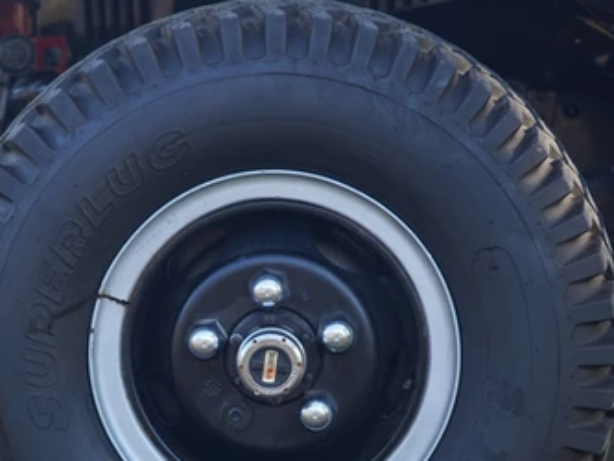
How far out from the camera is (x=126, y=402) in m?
2.43

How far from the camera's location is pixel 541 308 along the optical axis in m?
2.40

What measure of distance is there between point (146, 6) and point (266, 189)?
732 mm

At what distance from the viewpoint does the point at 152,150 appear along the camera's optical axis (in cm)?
241

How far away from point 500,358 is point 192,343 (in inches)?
21.2

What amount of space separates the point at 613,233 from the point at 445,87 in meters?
0.93

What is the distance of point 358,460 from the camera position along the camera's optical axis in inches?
98.4

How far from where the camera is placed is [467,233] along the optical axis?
7.91 ft

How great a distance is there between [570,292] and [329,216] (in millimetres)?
436

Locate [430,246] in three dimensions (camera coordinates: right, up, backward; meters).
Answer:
(0.21, -0.03, -2.43)

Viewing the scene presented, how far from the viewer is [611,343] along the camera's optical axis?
2389mm

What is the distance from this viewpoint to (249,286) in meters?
2.46

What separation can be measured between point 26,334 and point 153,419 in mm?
288

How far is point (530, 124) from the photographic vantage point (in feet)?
7.99

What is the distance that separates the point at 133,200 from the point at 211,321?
10.2 inches

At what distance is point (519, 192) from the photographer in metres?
2.40

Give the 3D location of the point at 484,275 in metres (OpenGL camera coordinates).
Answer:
(0.30, -0.08, -2.41)

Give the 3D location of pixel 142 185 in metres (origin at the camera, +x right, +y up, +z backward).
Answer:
(-0.29, 0.08, -2.42)
